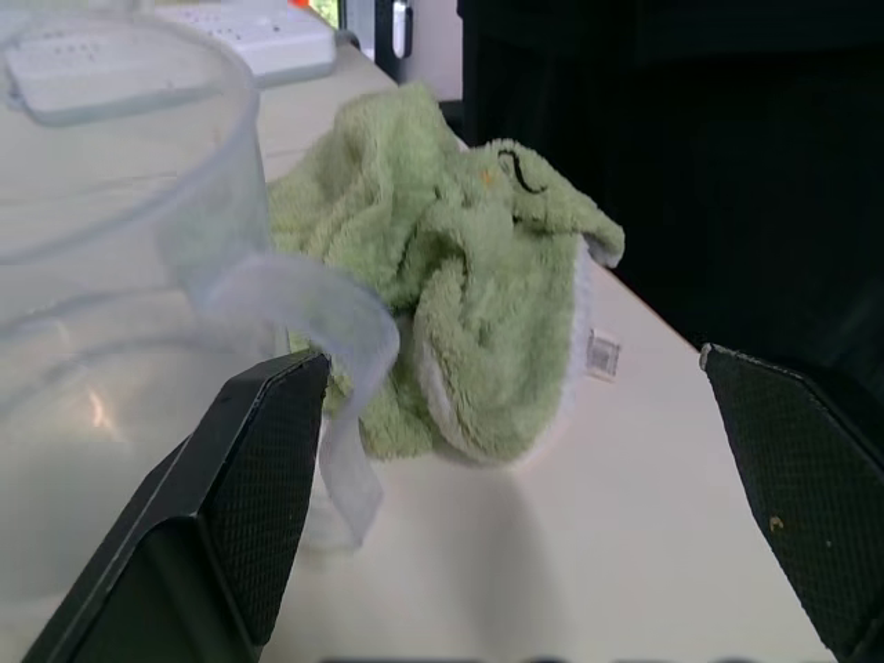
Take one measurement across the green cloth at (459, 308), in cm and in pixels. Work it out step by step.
Actual size ≈ 12.7 cm
Opposite edges: (300, 161), (560, 401)
Apparent size = √((560 - 300)² + (401 - 161)²) = 354 px
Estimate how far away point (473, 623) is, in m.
0.13
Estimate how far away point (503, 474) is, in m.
0.17
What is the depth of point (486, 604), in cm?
13.8
